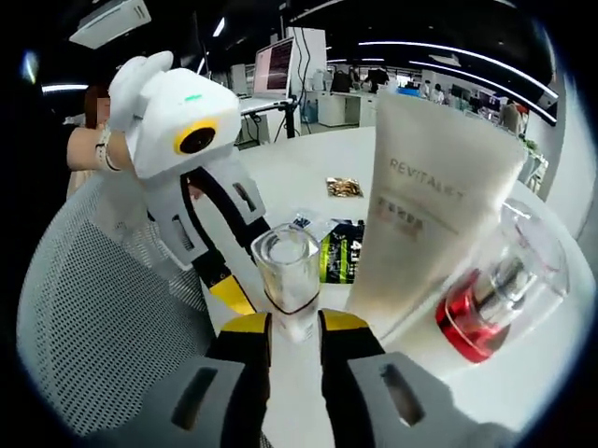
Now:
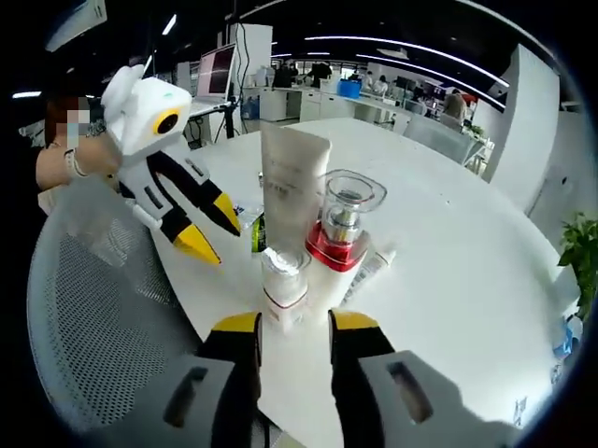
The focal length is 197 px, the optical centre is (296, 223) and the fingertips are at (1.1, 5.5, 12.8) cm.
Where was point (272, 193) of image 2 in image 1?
[390, 220]
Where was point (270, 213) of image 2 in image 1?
[373, 249]
